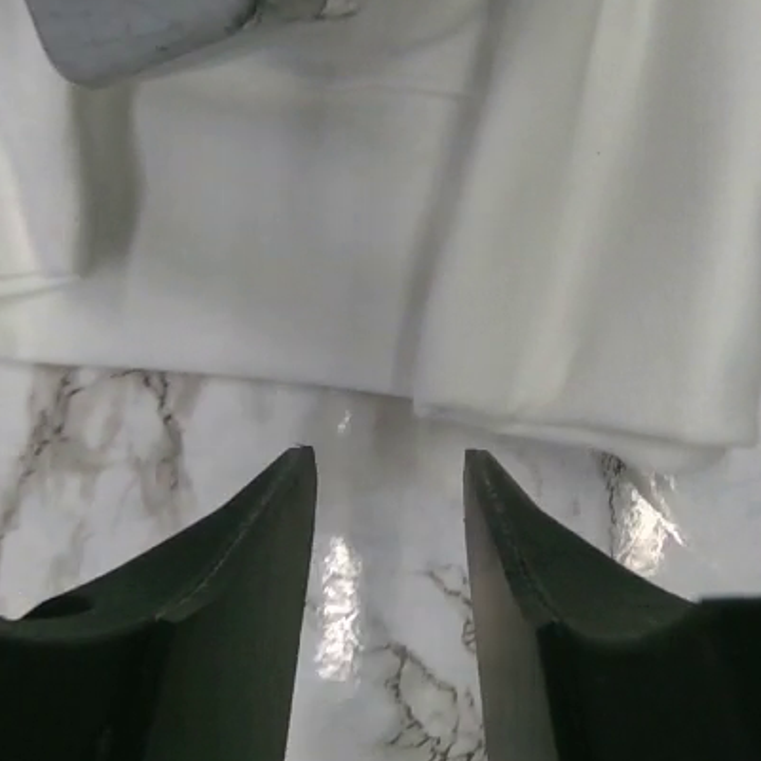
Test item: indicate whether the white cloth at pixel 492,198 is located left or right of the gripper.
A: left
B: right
B: right
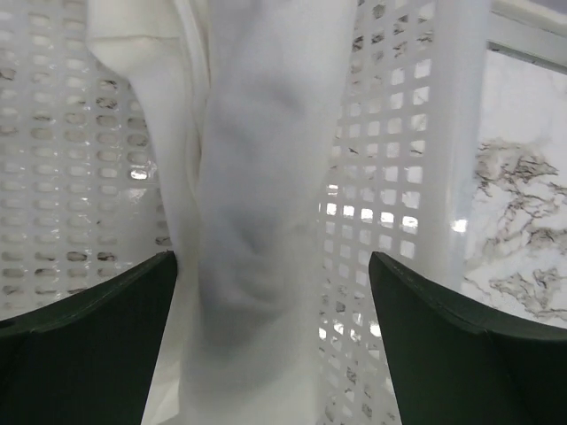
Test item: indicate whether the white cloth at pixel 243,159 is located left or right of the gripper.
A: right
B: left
B: left
